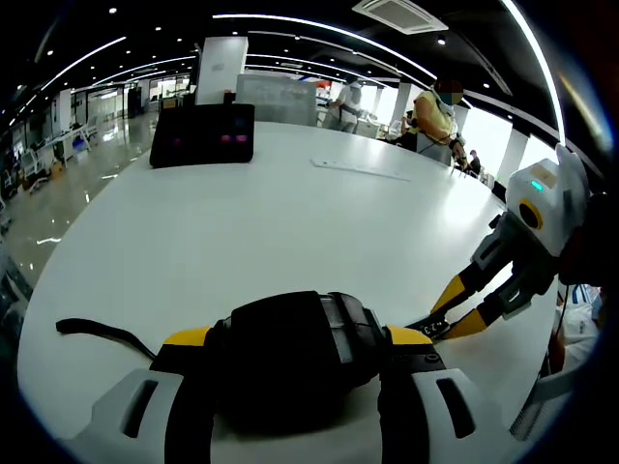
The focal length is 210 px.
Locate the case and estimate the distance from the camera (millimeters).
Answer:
[290,349], 69 millimeters

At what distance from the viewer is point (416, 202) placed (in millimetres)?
410

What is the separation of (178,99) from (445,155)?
5.554m

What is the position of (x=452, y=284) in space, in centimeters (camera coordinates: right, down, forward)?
(15.0, 4.9, 16.4)

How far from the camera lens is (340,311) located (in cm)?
8.1

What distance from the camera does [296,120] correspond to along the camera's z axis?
1008 mm

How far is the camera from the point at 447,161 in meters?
1.231

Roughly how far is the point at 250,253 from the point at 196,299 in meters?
0.074

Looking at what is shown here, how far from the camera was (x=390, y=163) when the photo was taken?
0.641 metres

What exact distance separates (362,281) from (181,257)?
0.187 meters

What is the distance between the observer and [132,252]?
16.6cm

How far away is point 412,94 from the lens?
13.969 feet

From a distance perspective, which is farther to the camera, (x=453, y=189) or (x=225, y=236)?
(x=453, y=189)

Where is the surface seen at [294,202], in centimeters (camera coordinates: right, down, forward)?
(-1.5, -5.0, 30.1)

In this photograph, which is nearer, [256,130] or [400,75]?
[256,130]

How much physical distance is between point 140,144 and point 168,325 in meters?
4.579

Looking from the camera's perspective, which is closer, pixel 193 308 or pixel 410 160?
pixel 193 308

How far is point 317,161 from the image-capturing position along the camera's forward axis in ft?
1.554
